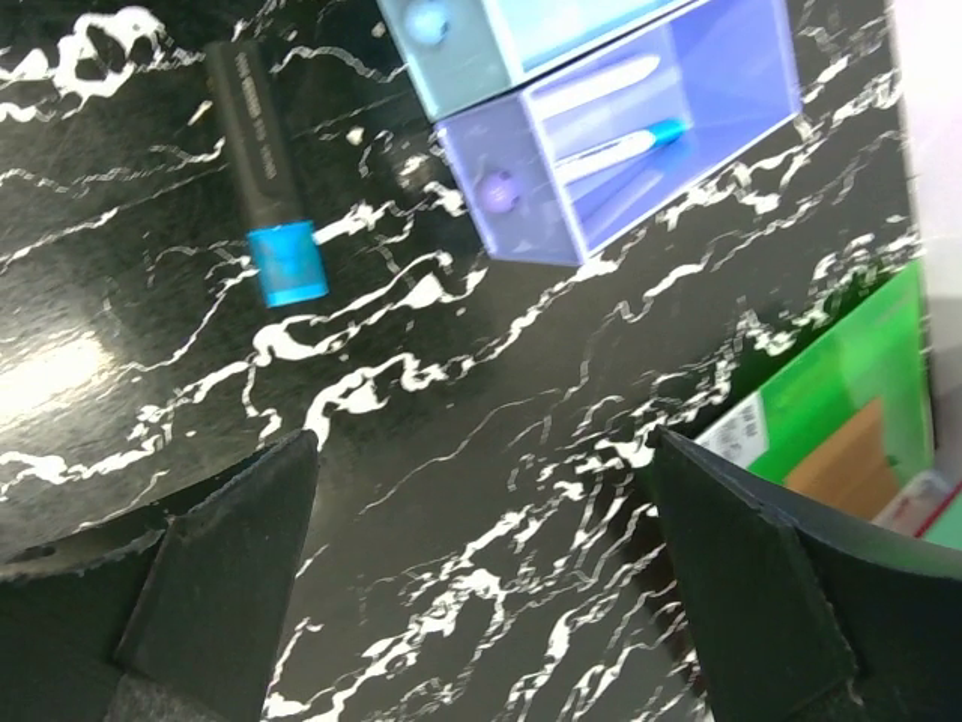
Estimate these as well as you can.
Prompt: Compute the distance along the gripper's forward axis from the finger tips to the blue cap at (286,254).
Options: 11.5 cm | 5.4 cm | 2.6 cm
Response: 11.5 cm

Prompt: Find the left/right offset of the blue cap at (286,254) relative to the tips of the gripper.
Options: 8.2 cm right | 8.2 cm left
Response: 8.2 cm left

